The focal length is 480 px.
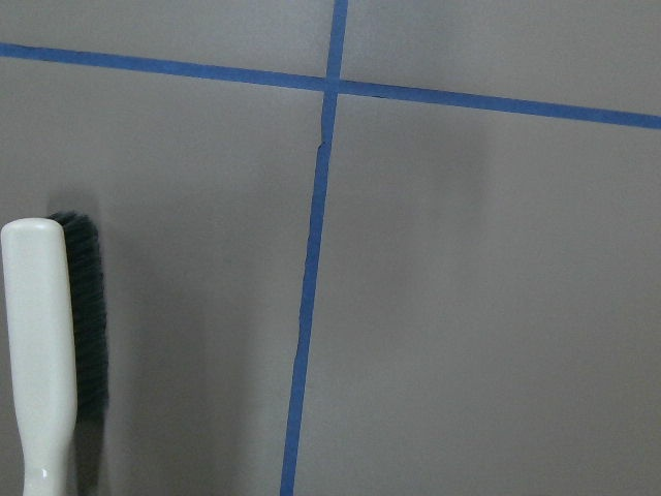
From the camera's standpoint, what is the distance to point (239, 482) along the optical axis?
0.36 metres

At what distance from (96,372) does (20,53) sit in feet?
0.80

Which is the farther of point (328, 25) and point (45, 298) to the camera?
point (328, 25)

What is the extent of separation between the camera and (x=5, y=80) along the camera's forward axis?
35.1cm

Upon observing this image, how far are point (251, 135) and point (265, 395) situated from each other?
0.635 feet

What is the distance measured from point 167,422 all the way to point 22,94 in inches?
10.46

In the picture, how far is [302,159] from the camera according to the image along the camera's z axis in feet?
1.16

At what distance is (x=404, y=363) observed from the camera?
0.36 m

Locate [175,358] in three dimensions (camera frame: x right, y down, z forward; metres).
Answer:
(-0.117, 0.083, 0.357)

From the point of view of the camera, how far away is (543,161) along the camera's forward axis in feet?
1.17

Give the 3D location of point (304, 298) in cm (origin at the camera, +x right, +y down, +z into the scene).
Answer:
(-2.1, 3.9, 35.7)

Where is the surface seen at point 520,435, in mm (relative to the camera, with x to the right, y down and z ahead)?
(142, 142, 359)

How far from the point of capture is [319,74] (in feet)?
1.16

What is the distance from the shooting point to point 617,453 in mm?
360

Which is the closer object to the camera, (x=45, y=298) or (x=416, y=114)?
(x=45, y=298)

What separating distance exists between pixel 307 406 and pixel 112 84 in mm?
280

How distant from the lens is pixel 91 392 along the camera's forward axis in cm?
35.5

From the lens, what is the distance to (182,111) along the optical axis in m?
0.35

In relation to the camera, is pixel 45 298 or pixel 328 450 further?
pixel 328 450

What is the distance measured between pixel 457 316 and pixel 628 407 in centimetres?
14.8

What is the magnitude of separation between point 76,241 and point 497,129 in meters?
0.32
